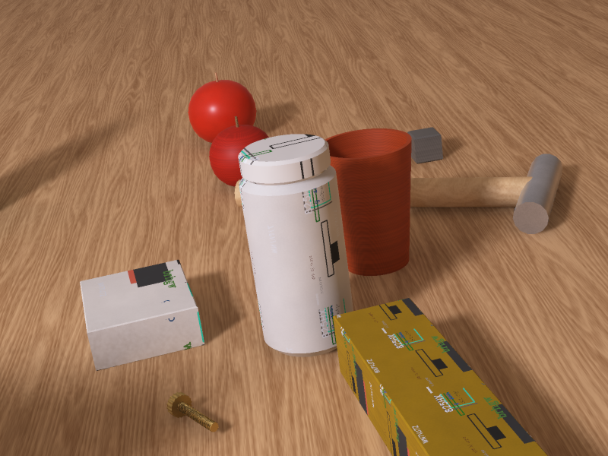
Seen from the camera, the cup at pixel (374, 197) lies at a depth of 72 cm.
The cube at pixel (425, 145) has a depth from the camera of 96 cm.
From where the picture was taken, the bolt at pixel (184, 408) is about 60 cm away.
Looking through the camera, the point at (343, 454) is about 55 cm away.
The Euclidean distance from the jar at pixel (295, 242) to the cube at pixel (425, 145) measures 38 cm.
Of the point at (178, 91) and the jar at pixel (295, 242), the more remote from the camera is the point at (178, 91).
